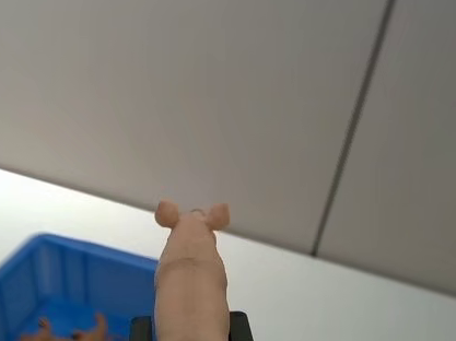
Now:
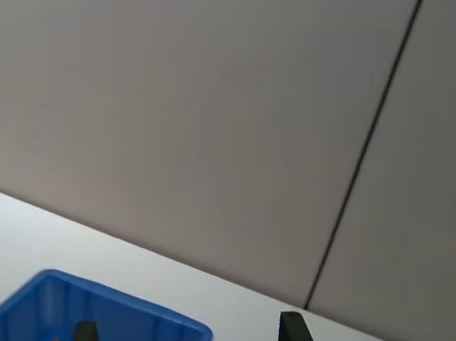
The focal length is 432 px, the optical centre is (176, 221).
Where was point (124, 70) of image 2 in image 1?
[102, 15]
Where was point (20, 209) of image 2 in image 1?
[5, 178]
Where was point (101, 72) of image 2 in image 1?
[77, 20]
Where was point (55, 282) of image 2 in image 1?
[50, 246]
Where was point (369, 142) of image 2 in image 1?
[373, 70]
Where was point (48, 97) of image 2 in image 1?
[23, 54]
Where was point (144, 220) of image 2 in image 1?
[138, 178]
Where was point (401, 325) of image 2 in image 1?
[413, 264]
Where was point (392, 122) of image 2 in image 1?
[397, 46]
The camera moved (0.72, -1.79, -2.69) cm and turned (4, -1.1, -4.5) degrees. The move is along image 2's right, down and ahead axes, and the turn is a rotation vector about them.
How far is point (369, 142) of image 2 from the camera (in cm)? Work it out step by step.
Same point in image 1: (373, 70)
Lens distortion: small
Without the rotation = (373, 70) rotated by (-4, 1.1, 4.5) degrees = (389, 118)
Shift in y = 118 - 142 = -24 px
Pixels from centre = 118 - 221 = -103 px
Depth = (focal length * move down - pixels from centre * move ahead) / shift = (432 * (-1.79) - (-103) * (-2.69)) / (-24) = (-773.28 - 277.07) / (-24) = -1050.35 / (-24) = 43.8 cm
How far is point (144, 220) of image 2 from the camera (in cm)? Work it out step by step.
Same point in image 1: (138, 178)
Lens distortion: small
Without the rotation = (138, 178) rotated by (-4, 1.1, 4.5) degrees = (149, 206)
Shift in y = 206 - 220 = -14 px
Pixels from centre = 206 - 221 = -15 px
Depth = (focal length * move down - pixels from centre * move ahead) / shift = (432 * (-1.79) - (-15) * (-2.69)) / (-14) = (-773.28 - 40.35) / (-14) = -813.63 / (-14) = 58.1 cm
